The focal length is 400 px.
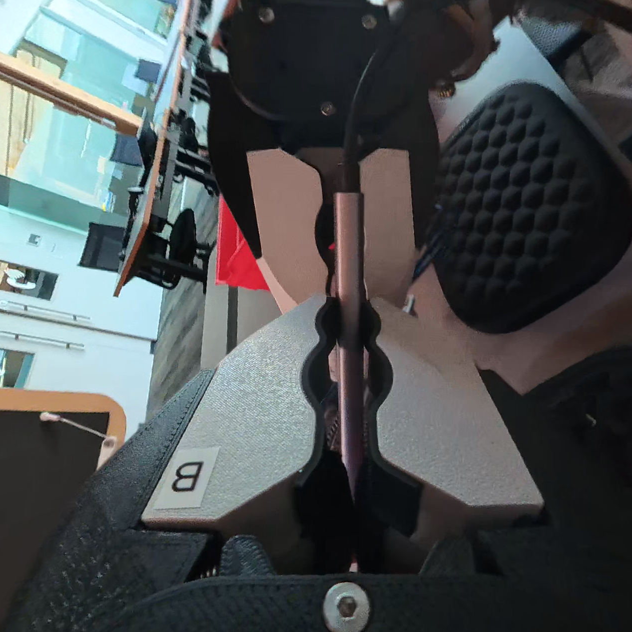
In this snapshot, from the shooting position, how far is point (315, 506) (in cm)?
7.1

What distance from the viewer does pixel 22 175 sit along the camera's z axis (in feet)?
16.821

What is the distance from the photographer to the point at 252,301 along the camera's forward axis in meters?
0.693

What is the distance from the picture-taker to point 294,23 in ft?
0.525

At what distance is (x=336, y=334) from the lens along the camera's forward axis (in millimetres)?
125

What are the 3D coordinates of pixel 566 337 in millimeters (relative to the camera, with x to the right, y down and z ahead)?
(146, 13, 221)

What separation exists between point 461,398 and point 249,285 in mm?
451

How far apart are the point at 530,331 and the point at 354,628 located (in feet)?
0.765

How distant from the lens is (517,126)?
271 millimetres

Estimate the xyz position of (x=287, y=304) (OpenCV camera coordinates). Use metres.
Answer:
(-0.010, -0.004, 0.156)

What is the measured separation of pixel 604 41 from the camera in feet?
3.281

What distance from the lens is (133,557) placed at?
60 mm

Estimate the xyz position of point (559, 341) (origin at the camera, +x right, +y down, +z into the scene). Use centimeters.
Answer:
(14.3, 1.6, 22.4)

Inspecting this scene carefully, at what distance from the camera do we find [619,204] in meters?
0.206
